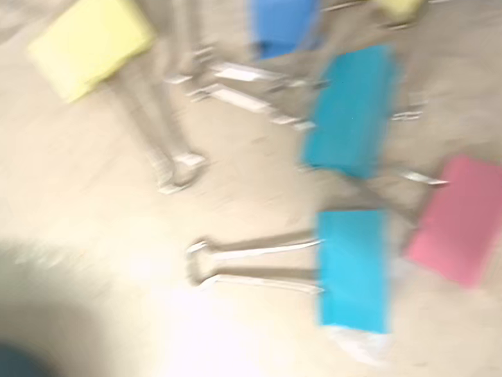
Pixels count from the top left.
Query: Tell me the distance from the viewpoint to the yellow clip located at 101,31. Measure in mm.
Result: 213
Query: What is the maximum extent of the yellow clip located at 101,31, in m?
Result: 0.057
